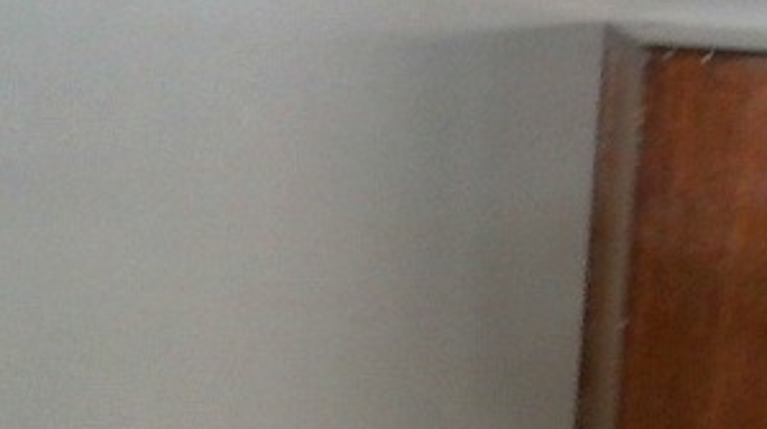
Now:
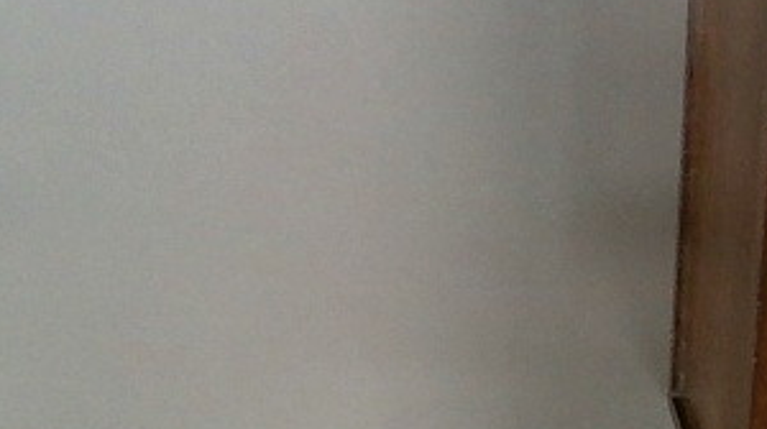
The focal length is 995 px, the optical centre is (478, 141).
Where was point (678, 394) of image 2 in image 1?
out of view
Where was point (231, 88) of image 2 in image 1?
[143, 215]
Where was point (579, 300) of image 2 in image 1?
out of view
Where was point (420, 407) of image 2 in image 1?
out of view
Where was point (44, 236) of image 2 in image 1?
out of view
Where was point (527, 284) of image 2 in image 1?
[428, 423]
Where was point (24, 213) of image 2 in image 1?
out of view
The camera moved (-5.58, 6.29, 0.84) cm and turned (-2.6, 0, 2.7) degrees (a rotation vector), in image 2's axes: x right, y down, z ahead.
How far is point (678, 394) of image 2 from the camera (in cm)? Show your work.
Match in image 1: out of view, so can't triangulate
Depth ~ 62.8 cm
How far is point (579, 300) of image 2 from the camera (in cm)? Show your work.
Match in image 1: out of view, so can't triangulate
Depth ~ 64.2 cm
